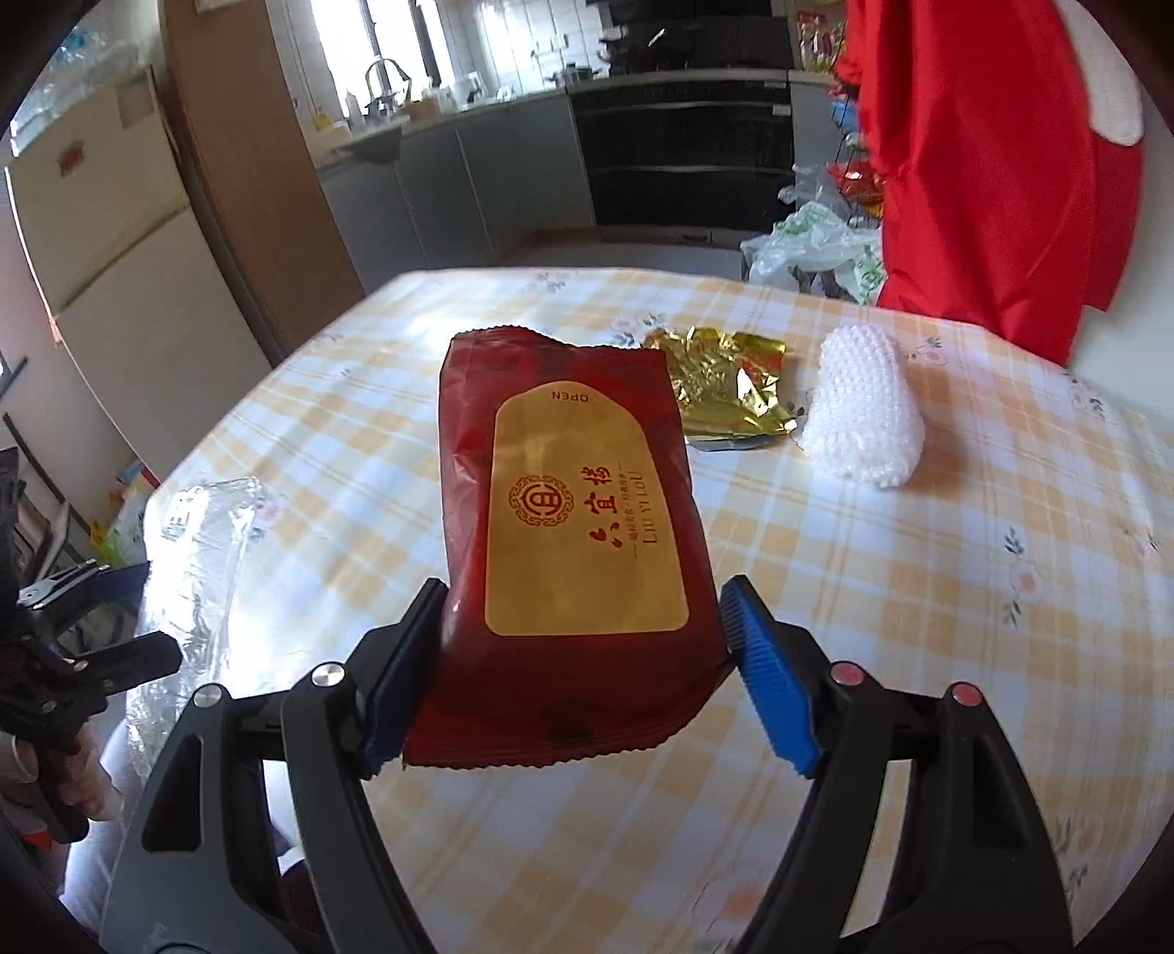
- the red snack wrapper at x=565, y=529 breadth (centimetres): 6.5
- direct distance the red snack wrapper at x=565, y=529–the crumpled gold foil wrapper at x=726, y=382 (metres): 0.222
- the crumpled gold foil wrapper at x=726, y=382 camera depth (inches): 11.4
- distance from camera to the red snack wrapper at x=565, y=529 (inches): 4.1
